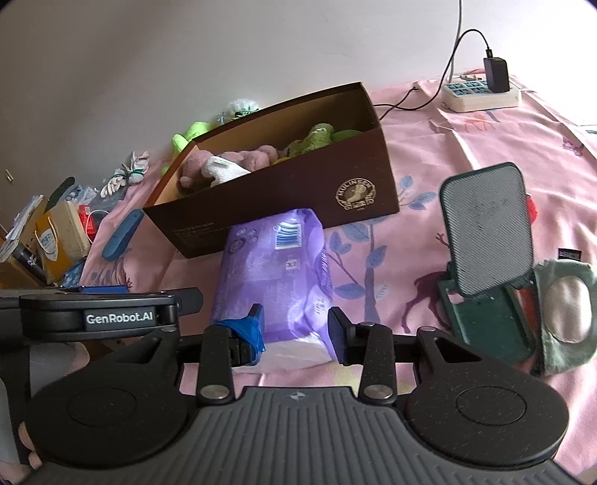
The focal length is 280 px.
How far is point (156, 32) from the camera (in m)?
0.509
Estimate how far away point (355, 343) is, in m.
0.093
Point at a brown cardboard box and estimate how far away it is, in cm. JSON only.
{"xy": [318, 179], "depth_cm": 27.7}
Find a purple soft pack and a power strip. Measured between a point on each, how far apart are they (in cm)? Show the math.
Purple soft pack: at (274, 260), depth ≈ 24.7 cm
Power strip: at (465, 96), depth ≈ 39.3 cm
Difference in the image plane ≈ 43.4 cm
Depth difference = 39.3 - 24.7 = 14.6 cm
Distance = √(difference in the image plane² + depth difference²) = √(43.4² + 14.6²) = 45.8 cm
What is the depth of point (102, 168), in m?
0.850
